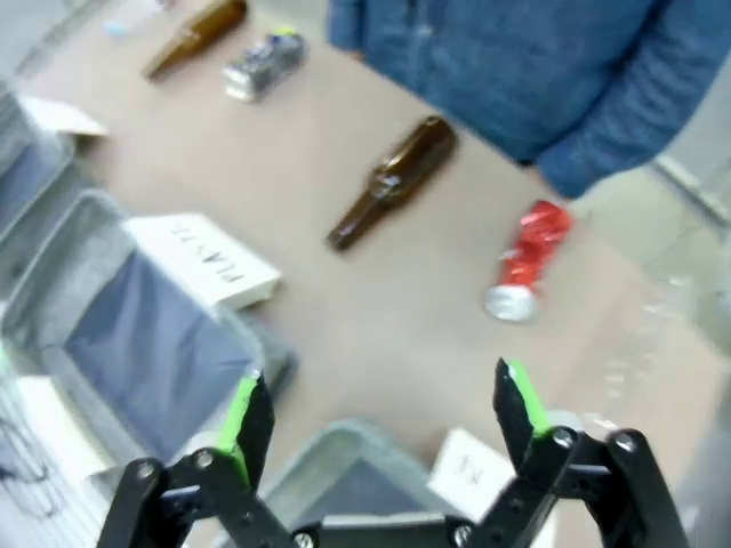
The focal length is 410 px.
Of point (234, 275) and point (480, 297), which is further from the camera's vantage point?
point (480, 297)

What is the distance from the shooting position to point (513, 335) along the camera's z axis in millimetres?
419

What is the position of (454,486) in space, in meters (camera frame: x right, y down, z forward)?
(0.069, 0.161, 0.295)

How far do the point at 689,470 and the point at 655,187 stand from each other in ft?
5.46

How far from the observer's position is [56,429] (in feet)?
1.02

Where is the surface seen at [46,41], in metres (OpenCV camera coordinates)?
(-0.676, -0.508, 0.577)

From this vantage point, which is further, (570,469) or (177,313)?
(177,313)

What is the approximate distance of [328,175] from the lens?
0.47 m

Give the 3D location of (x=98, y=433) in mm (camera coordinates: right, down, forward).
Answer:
(-288, 163, 363)

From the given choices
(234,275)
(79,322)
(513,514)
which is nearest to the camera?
(513,514)

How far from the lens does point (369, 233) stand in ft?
1.49

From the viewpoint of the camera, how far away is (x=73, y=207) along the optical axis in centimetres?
36.0

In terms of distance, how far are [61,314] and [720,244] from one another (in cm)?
231.8

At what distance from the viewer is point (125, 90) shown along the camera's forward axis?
20.46 inches

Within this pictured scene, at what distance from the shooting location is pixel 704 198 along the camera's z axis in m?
1.50

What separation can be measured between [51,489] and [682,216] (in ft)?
7.45

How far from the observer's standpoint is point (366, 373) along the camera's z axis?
0.41 meters

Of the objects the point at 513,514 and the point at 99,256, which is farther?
the point at 99,256

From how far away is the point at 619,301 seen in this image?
0.43 m

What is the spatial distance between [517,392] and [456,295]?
1.037 feet

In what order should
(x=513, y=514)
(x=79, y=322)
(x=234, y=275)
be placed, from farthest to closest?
1. (x=79, y=322)
2. (x=234, y=275)
3. (x=513, y=514)

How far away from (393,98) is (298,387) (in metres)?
0.37

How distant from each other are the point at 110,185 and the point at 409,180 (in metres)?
0.39
